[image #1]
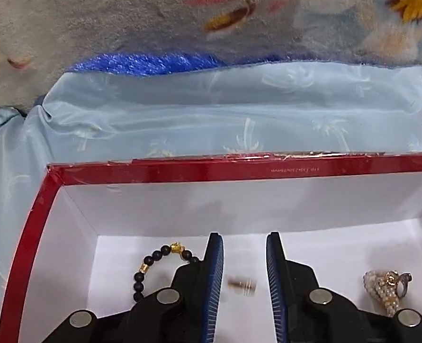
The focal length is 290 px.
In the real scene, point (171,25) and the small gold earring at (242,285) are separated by 25 centimeters, point to point.
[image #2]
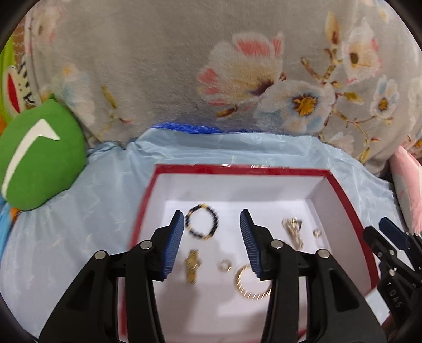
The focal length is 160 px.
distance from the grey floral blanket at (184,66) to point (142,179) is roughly 25 centimeters
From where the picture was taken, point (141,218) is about 19 centimeters away.
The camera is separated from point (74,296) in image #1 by 19 centimeters.
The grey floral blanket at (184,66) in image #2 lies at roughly 28 centimeters from the camera.
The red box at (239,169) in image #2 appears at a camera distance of 26 centimeters.
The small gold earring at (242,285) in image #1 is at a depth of 21 centimeters.
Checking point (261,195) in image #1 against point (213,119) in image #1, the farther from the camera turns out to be point (213,119) in image #1.
